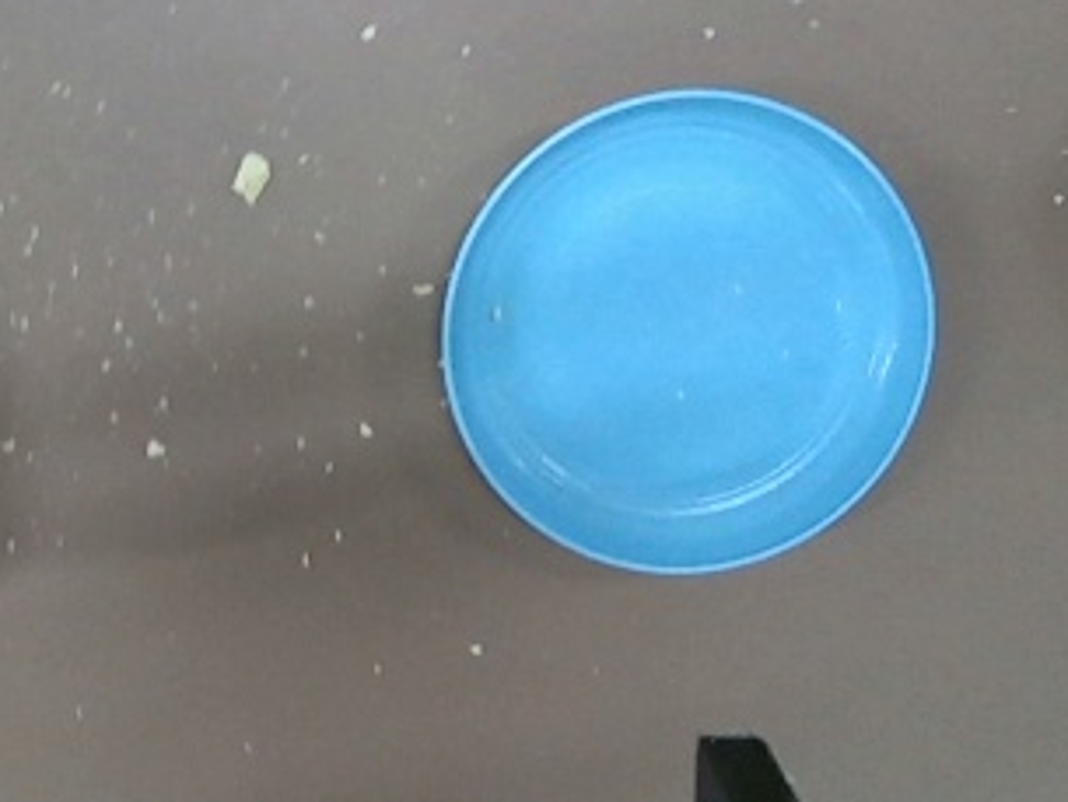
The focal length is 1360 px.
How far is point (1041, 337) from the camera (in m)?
0.57
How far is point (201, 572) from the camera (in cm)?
58.1
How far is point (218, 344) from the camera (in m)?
0.56
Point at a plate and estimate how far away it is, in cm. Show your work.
Location: (691, 306)
Edge pixels: (442, 332), (933, 332)
Size in pixels = 933 - 442 = 491 px
Real size: about 19.8 cm
Depth = focal length * real size / size in pixels = 1360 * 19.8 / 491 = 54.8 cm
